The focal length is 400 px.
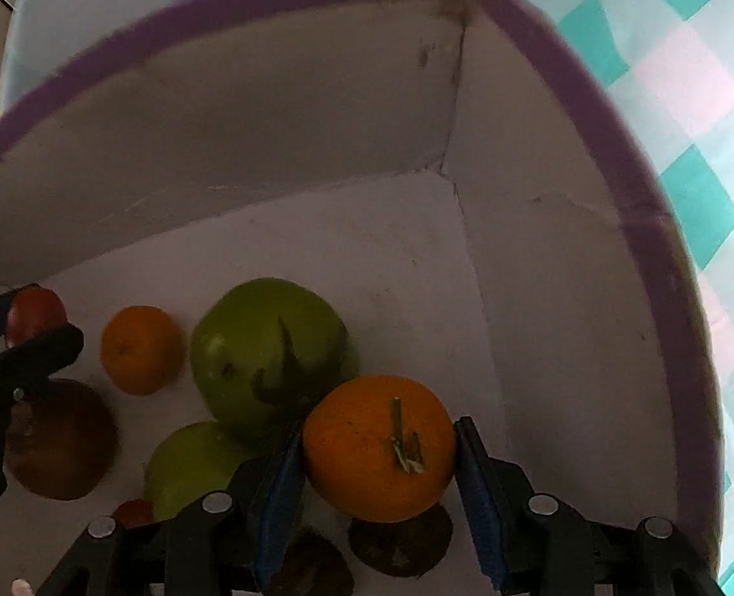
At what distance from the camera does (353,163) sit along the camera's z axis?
0.180 meters

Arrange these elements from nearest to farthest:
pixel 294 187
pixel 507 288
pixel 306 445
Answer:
1. pixel 306 445
2. pixel 507 288
3. pixel 294 187

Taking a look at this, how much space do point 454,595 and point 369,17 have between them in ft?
0.777

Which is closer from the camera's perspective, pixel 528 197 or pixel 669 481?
pixel 669 481

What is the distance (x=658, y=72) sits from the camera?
6.30 inches

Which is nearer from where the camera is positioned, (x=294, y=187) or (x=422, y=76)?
(x=422, y=76)

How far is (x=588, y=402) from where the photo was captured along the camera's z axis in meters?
0.093

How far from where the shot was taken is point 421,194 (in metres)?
0.189

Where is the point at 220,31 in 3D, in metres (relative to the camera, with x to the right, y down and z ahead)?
(-0.044, -0.082, 0.094)

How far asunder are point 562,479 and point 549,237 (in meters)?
0.082

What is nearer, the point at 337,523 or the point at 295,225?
the point at 337,523

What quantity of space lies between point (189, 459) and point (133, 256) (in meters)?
0.137

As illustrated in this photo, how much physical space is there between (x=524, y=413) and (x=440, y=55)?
0.447 ft

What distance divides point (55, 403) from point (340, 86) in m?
0.185

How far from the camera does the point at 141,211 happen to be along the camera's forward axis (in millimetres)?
180

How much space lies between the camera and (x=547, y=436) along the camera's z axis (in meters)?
0.126

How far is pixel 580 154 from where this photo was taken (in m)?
0.074

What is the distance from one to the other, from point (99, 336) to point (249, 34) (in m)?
0.187

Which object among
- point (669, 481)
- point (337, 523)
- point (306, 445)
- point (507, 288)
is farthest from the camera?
point (337, 523)

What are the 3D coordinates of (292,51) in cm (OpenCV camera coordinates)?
(-2.4, -8.0, 10.8)

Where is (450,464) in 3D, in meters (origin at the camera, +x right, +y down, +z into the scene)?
(0.023, 0.045, 0.099)

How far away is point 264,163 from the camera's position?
6.69 inches

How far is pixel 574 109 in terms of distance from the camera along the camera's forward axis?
0.071 meters
